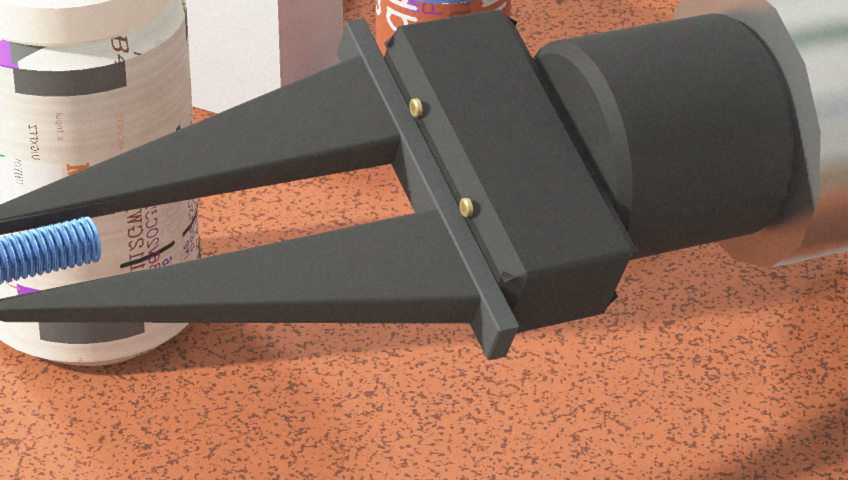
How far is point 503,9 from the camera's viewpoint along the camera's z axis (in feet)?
2.73

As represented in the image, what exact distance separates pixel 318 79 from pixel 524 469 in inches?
5.13

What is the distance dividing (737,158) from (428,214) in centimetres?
8.5

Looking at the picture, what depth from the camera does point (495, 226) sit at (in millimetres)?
653

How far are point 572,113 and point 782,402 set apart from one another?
12.7cm

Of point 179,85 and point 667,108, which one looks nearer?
point 667,108

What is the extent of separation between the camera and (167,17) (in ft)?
2.37

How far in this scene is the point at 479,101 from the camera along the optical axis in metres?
0.68

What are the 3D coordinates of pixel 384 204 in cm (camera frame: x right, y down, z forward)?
(-1.3, -1.2, 84.1)

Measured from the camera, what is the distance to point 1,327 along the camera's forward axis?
764 millimetres

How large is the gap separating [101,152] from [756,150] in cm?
18.3

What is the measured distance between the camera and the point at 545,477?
724 mm

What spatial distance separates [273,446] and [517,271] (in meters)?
0.12

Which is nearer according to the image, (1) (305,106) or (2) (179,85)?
(1) (305,106)

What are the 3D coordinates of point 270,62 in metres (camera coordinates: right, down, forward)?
(-0.052, -0.060, 0.864)

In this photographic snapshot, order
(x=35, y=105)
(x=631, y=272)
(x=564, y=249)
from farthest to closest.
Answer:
(x=631, y=272)
(x=35, y=105)
(x=564, y=249)

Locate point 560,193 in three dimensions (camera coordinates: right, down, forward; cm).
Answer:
(3.5, -1.2, 66.3)

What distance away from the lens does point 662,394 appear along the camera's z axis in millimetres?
756

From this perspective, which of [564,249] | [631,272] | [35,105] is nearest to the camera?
[564,249]

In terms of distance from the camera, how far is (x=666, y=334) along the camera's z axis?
78.1 centimetres

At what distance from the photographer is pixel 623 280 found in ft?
2.64

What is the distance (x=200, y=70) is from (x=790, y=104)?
10.37 inches
